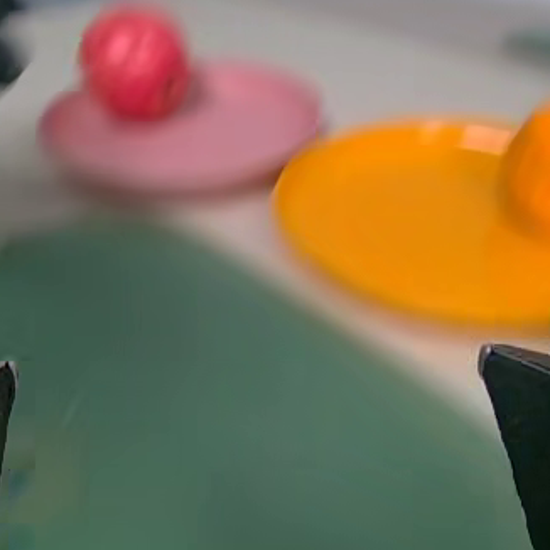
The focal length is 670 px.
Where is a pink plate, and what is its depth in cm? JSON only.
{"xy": [248, 115], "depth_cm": 49.2}
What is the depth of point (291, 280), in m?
0.345
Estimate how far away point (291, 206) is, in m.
0.386
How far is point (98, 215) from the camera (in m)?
0.403
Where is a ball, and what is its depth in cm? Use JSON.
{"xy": [135, 63], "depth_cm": 45.3}
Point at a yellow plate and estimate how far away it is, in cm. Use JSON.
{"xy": [390, 206], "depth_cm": 38.9}
